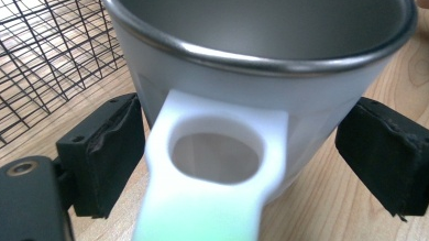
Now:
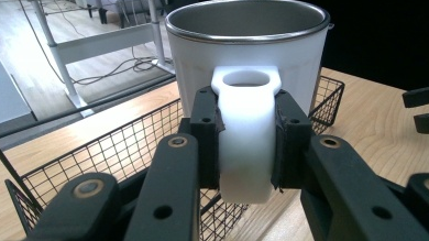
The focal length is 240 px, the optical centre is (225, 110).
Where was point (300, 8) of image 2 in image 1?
moved
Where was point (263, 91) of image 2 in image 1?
moved
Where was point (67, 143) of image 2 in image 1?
out of view
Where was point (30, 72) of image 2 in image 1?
out of view
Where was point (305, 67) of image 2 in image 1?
moved
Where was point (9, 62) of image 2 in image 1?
out of view
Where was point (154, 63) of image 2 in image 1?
out of view
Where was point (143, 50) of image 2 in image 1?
out of view
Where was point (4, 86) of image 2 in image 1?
out of view
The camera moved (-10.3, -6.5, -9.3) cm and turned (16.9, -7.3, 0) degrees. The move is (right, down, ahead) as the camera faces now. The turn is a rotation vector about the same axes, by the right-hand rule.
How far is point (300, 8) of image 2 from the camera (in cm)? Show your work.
In image 1: it moved, so can't triangulate
Depth by eye: about 16.3 cm
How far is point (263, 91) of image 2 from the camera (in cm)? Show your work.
In image 1: it moved, so can't triangulate
Depth by eye: about 9.1 cm
